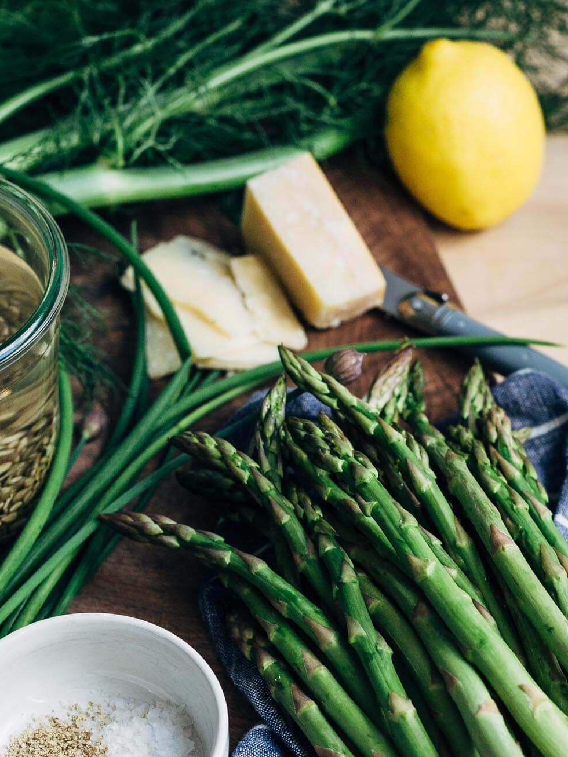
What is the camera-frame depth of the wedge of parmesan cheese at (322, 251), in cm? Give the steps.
Opposite edges: (264, 173), (351, 320)
True span across the line of sight ≈ 6.4 cm
Apparent span = √((351 − 264)² + (320 − 173)²) = 171 px
Focal length ≈ 1780 px
Distance from the camera = focal length × true span / apparent span = 1780 × 6.4 / 171 = 66.6 cm
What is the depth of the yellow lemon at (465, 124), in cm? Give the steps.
Opposite edges: (465, 41), (465, 230)
True span across the line of sight ≈ 7.2 cm
Apparent span = 230 − 41 = 189 px
Distance from the camera = focal length × true span / apparent span = 1780 × 7.2 / 189 = 67.8 cm
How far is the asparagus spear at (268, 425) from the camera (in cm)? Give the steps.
Opposite edges: (282, 375), (276, 487)
True span across the line of sight ≈ 3.8 cm
Apparent span = √((282 − 276)² + (487 − 375)²) = 112 px
Distance from the camera = focal length × true span / apparent span = 1780 × 3.8 / 112 = 60.4 cm
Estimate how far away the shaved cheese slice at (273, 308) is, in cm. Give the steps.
Opposite edges: (241, 255), (294, 350)
True span across the line of sight ≈ 4.0 cm
Apparent span = √((294 − 241)² + (350 − 255)²) = 109 px
Distance from the camera = focal length × true span / apparent span = 1780 × 4.0 / 109 = 65.3 cm
